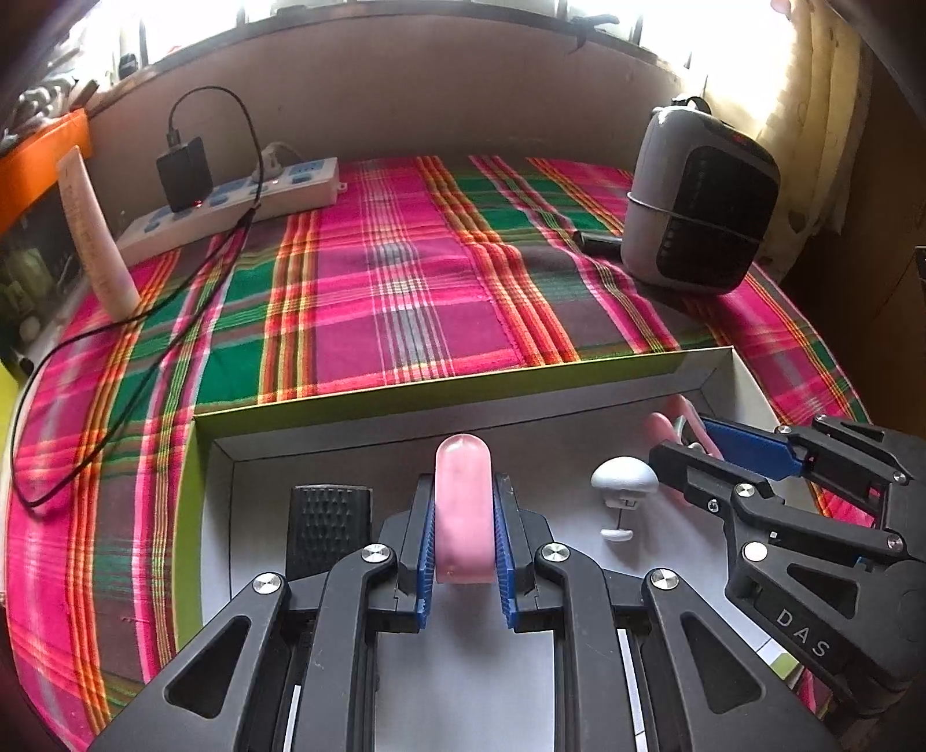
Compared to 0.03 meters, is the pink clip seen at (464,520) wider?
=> No.
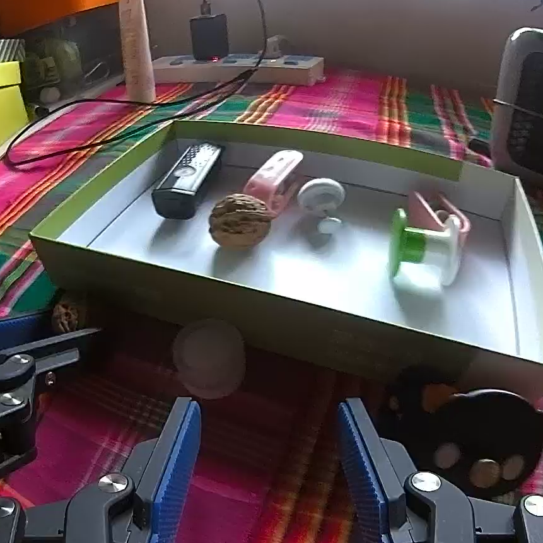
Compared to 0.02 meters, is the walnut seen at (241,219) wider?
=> Yes.
